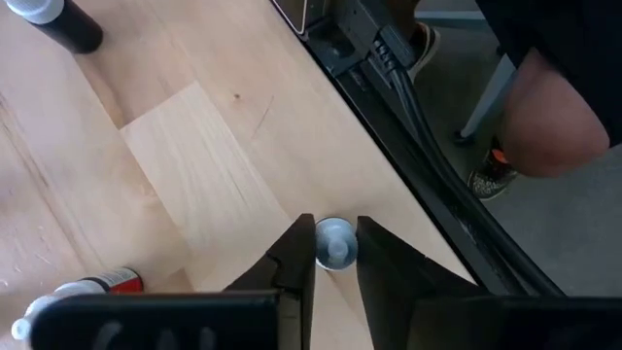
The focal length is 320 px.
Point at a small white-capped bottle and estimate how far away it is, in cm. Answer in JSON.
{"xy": [334, 242], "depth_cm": 9.8}
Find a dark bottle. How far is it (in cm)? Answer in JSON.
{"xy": [53, 22], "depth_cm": 12.6}
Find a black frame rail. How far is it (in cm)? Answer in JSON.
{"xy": [413, 173], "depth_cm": 14.0}
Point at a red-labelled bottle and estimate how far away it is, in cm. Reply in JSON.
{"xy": [92, 286], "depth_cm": 11.0}
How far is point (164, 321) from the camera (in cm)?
3.5
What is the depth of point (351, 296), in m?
0.140
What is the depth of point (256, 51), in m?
0.148
